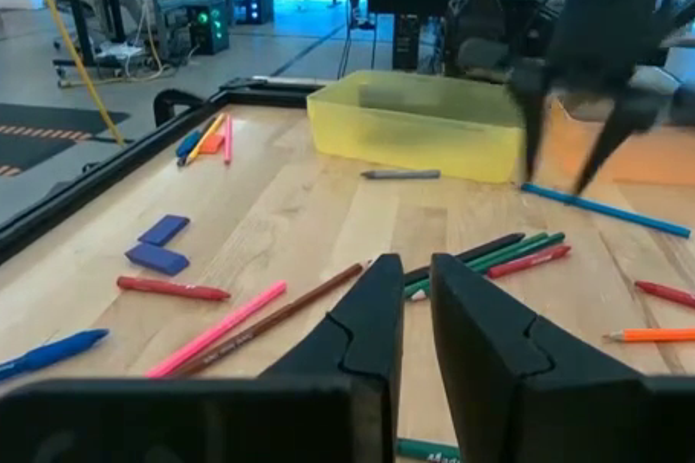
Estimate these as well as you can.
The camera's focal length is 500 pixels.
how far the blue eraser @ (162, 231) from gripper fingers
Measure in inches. roughly 14.7 in
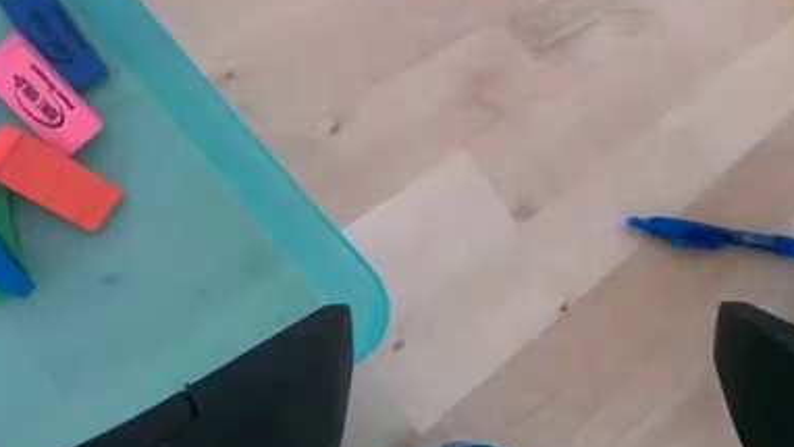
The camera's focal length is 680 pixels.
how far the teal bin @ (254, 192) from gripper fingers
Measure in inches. roughly 8.0 in
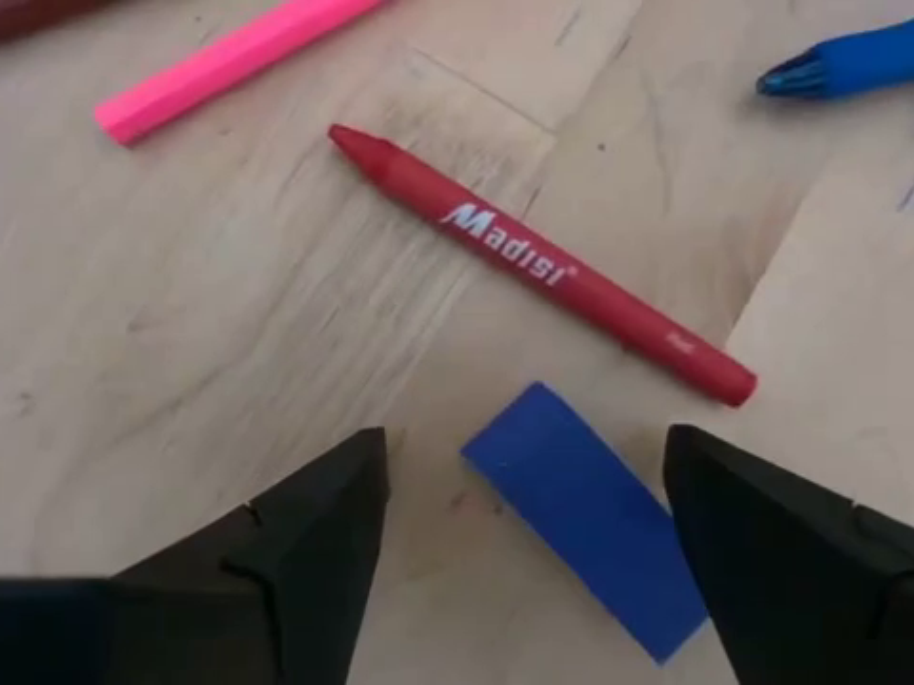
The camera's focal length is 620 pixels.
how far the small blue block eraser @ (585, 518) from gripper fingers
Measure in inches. roughly 0.6 in
